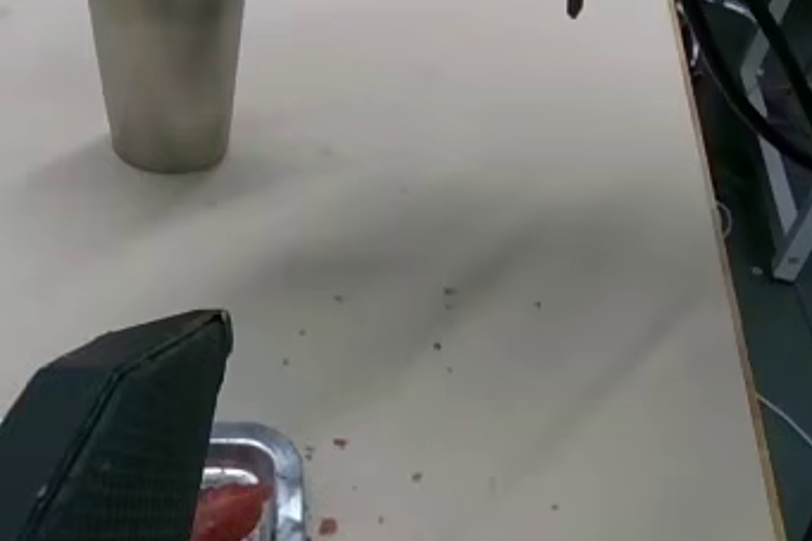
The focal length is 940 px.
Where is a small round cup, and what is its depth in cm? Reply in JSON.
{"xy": [167, 70], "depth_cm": 33.2}
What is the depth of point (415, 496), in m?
0.268
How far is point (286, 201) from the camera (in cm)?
36.7
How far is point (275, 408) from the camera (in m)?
0.284
